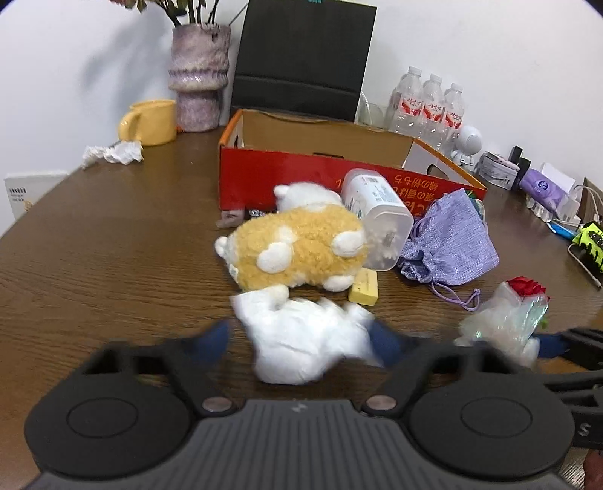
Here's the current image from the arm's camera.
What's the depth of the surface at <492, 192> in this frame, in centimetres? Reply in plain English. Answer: From the lens, the surface at <492, 192> is about 58.1 centimetres away.
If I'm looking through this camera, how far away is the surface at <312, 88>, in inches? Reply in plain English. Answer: In this image, the depth of the surface at <312, 88> is roughly 19.4 inches.
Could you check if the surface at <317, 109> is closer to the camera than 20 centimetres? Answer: no
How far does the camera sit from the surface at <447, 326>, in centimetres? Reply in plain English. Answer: The surface at <447, 326> appears at a camera distance of 20.6 centimetres.
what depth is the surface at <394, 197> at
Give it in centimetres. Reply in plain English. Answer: The camera is separated from the surface at <394, 197> by 22.8 centimetres.
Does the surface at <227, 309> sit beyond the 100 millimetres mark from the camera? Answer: yes
